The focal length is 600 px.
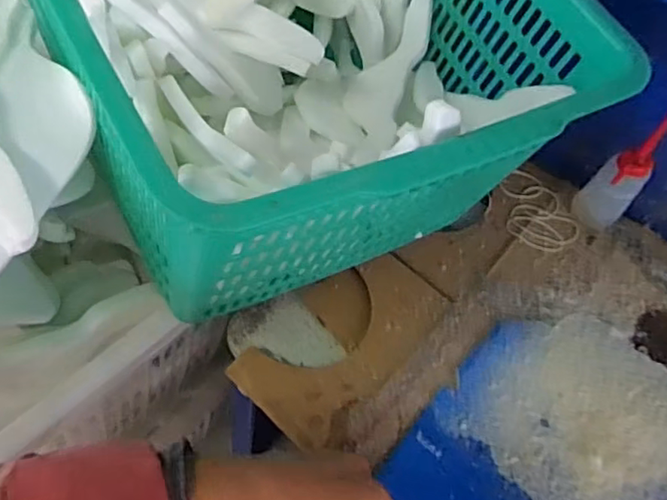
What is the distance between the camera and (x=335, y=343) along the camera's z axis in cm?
66.6

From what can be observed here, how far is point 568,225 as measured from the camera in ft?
2.577

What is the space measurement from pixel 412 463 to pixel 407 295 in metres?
0.183

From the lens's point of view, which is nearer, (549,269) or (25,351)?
(25,351)

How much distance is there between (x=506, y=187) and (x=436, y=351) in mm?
256

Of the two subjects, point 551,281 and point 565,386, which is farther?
point 551,281

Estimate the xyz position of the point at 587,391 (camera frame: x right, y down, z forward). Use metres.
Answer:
(0.250, 0.143, 0.663)

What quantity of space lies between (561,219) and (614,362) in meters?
0.185

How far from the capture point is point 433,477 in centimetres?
60.0

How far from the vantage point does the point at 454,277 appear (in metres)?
0.720

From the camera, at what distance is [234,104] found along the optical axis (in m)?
0.523

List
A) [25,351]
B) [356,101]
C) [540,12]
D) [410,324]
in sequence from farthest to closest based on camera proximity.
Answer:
1. [410,324]
2. [356,101]
3. [540,12]
4. [25,351]

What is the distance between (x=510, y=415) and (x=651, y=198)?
1.100 ft

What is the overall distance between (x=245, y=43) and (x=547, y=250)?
0.440 metres

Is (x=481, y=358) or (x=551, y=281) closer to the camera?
(x=481, y=358)

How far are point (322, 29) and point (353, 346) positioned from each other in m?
0.362

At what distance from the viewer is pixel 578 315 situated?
0.718m

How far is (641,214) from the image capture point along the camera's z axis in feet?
2.648

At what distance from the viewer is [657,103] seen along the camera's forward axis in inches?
28.86

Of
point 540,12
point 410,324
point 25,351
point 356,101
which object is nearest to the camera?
point 25,351

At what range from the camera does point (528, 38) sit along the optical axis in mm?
566

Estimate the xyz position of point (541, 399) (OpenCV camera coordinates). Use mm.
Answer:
(203, 151, 652)

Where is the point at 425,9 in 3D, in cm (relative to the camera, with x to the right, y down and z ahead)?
(8.9, -24.3, 63.1)
